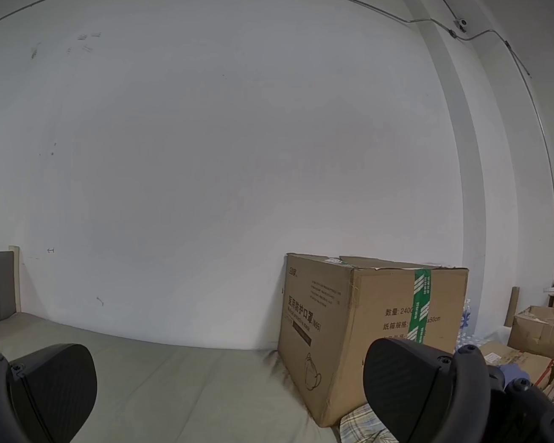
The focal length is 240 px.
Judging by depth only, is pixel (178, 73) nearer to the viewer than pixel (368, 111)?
Yes
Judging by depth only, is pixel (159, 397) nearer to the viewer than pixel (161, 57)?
Yes
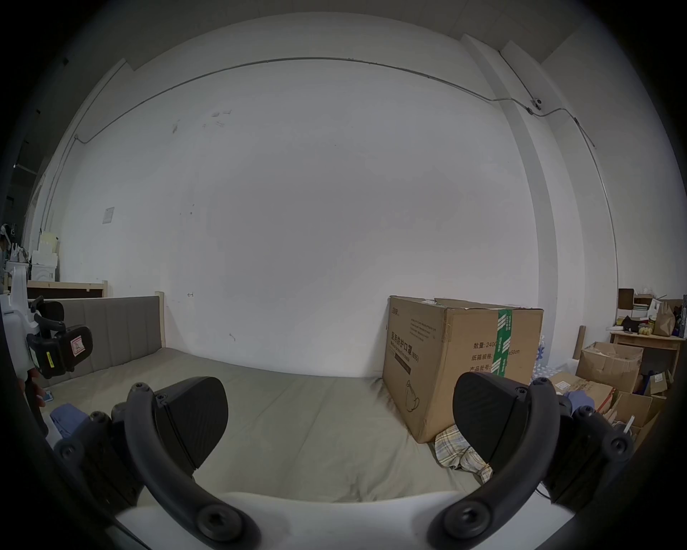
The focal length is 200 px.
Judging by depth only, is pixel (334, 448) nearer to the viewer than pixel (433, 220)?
Yes
